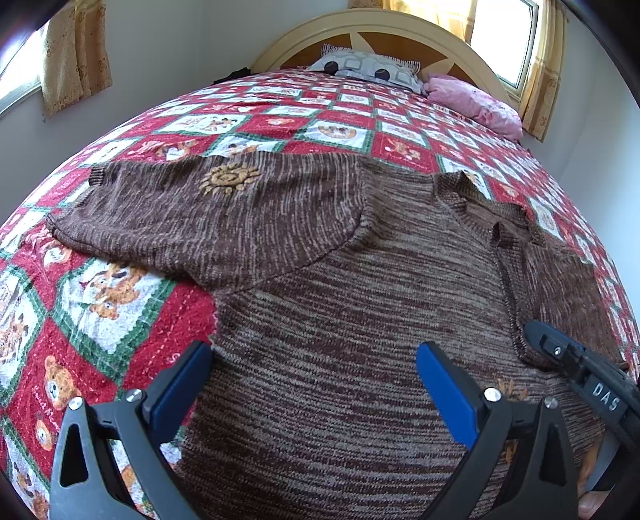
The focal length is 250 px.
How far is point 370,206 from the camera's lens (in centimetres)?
16.9

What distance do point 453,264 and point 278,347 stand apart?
0.440ft

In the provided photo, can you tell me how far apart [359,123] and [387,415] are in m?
0.38

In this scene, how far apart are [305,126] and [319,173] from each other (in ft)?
0.46

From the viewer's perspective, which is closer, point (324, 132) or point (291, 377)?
point (291, 377)

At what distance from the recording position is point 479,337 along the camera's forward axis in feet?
0.40

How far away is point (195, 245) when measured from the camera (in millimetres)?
135

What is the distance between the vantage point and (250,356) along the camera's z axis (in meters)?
0.10

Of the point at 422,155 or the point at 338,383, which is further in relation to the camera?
the point at 422,155

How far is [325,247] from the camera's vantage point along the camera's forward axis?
0.15 m

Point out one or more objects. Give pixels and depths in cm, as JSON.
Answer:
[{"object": "brown knit sweater", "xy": [320, 280], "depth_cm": 13.5}, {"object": "teddy-bear quilt", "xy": [120, 304], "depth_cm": 11.1}]

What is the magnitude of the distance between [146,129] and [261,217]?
354 mm

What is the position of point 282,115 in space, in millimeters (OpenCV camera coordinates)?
(-47, -245, 323)

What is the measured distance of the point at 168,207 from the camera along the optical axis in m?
0.17

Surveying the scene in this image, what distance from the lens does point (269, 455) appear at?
0.08 metres

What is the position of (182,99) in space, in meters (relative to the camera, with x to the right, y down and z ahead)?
(-0.364, -0.486, 0.482)

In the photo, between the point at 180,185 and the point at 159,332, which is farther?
the point at 180,185

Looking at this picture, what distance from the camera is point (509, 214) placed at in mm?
227
